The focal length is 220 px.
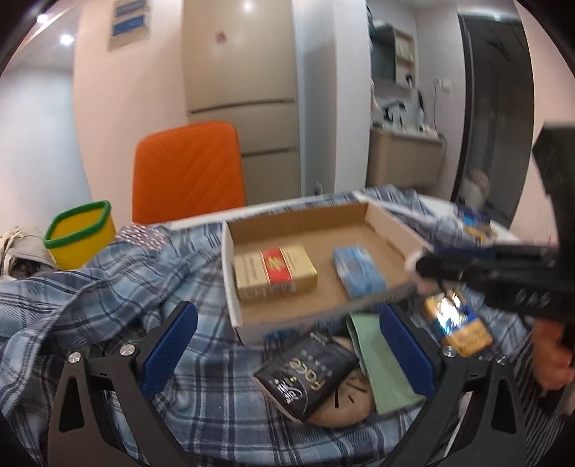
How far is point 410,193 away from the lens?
1.421ft

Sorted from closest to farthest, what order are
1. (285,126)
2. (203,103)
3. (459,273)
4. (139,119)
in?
(459,273), (203,103), (285,126), (139,119)

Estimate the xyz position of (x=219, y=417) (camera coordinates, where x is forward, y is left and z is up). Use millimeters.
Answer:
(127, 54, -142)

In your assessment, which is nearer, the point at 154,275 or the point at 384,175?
the point at 154,275

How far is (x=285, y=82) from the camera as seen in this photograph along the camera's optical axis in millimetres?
829

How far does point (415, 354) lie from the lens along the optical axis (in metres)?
0.07

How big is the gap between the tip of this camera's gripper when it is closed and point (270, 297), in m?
0.11

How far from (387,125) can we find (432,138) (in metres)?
0.51

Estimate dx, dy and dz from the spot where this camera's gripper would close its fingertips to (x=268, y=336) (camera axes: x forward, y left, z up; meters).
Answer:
(0.044, 0.015, -0.047)

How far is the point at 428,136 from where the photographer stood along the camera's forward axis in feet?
4.26

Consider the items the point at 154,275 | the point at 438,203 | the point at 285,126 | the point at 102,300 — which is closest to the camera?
the point at 102,300

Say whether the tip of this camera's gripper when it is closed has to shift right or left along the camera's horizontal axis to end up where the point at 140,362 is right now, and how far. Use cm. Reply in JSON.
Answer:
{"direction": "left", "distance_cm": 5.3}

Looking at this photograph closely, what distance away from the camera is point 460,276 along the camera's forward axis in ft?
0.36

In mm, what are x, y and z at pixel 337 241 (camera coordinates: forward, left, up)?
(324, -75, -3)

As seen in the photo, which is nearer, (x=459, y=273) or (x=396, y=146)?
(x=459, y=273)

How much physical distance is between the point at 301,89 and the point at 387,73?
2.590 ft

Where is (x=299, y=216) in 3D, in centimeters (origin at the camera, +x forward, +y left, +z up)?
(33.4, -2.0, 3.5)

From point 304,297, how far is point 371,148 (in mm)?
1381

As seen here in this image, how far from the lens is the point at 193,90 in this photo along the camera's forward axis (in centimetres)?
72.8

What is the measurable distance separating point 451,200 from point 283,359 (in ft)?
7.04

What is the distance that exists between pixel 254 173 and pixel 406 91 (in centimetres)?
169.2

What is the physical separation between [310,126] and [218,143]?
1071 mm

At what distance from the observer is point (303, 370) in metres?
0.13

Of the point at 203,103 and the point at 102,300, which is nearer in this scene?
the point at 102,300

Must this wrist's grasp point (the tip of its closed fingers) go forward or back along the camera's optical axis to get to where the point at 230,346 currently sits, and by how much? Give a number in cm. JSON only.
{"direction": "forward", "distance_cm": 4.3}

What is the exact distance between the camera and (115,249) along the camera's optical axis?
0.26 meters

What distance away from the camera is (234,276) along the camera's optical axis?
0.24 metres
